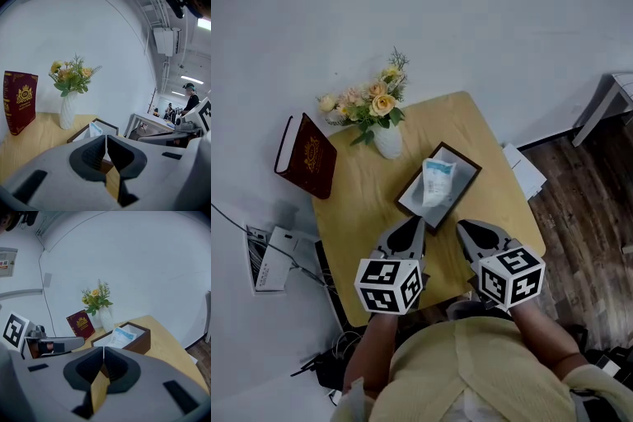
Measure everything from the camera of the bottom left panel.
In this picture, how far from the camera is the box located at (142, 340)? The camera is 177 mm from the box located at (142, 340).
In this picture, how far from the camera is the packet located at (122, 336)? The camera is 244 mm from the packet located at (122, 336).
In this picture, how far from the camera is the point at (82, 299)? The camera is 373 mm from the point at (82, 299).
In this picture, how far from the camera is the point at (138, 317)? The camera is 492 mm from the point at (138, 317).
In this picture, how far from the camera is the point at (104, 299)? The camera is 340 mm from the point at (104, 299).
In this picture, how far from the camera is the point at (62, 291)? The camera is 603 mm from the point at (62, 291).
